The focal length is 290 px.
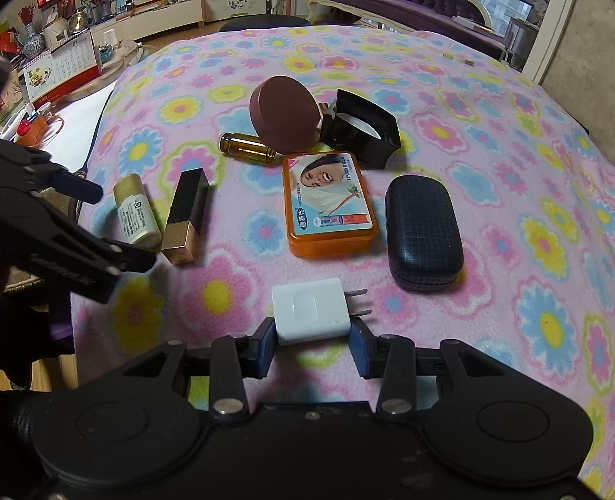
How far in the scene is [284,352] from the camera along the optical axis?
6.08 inches

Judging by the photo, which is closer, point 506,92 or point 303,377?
point 303,377

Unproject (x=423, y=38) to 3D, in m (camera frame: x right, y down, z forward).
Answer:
(0.311, -0.622, 0.606)

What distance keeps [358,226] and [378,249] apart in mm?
28

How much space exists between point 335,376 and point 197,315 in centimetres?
9.2

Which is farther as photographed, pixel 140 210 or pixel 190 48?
pixel 190 48

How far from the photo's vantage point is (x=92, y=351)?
0.151 meters

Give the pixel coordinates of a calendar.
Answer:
(62, 75)

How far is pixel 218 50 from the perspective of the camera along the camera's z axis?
421 millimetres

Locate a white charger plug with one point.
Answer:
[309,309]

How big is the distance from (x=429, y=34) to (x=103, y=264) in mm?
937

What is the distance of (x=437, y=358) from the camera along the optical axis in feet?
0.282

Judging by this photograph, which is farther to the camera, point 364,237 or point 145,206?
point 145,206

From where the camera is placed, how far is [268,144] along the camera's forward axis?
0.220 meters

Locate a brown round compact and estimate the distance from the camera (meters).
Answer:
(284, 114), 0.218 meters

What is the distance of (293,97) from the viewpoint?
0.224 m

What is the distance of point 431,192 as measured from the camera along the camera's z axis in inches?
7.32

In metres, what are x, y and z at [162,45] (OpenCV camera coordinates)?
(-1.179, -1.623, 1.537)

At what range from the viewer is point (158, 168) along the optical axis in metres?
0.236

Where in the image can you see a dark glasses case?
[423, 230]

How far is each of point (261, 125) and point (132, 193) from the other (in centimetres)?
12.2

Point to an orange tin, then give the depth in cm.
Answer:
(329, 200), 18.5 cm

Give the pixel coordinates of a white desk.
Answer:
(82, 115)
